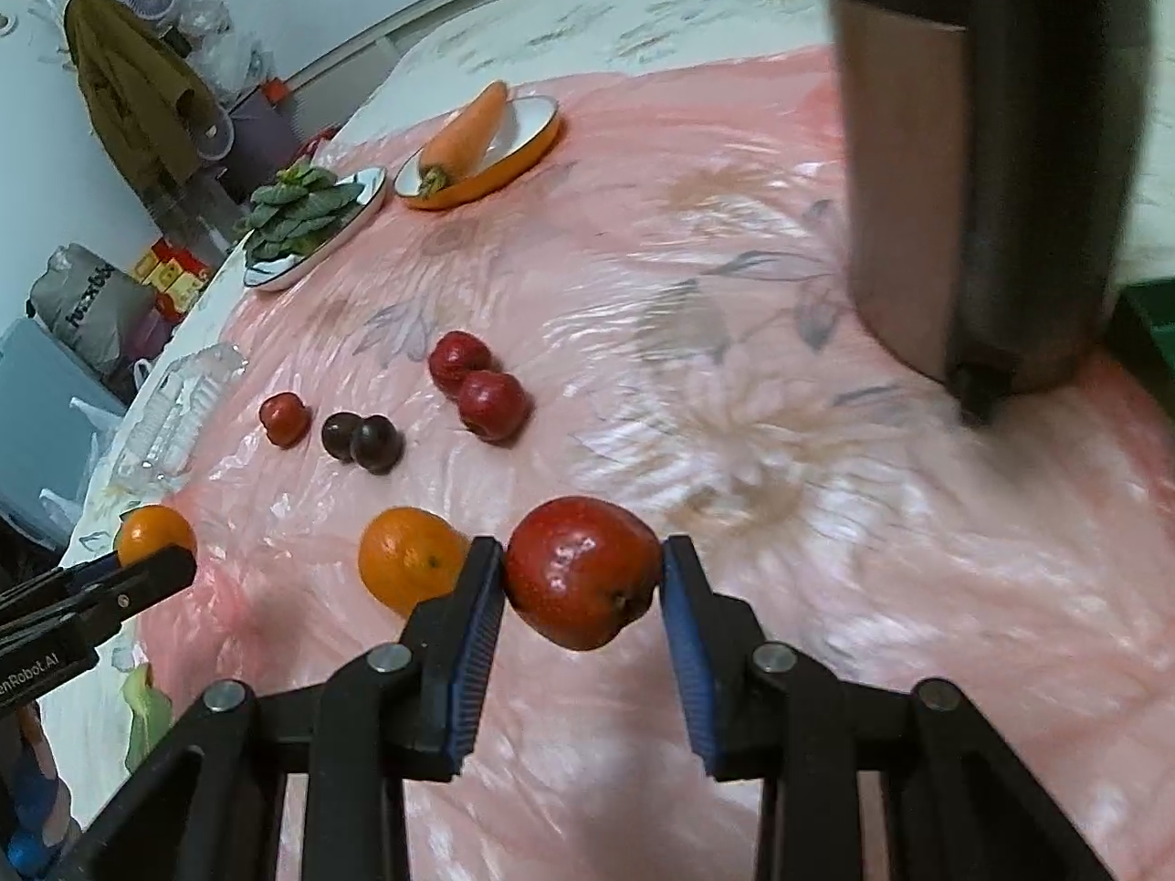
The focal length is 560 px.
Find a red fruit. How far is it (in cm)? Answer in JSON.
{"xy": [583, 565], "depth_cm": 10.4}
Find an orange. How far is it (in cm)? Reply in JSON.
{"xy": [411, 552], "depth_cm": 20.6}
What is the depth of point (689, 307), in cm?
26.5
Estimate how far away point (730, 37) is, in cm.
47.8
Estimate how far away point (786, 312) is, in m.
0.250
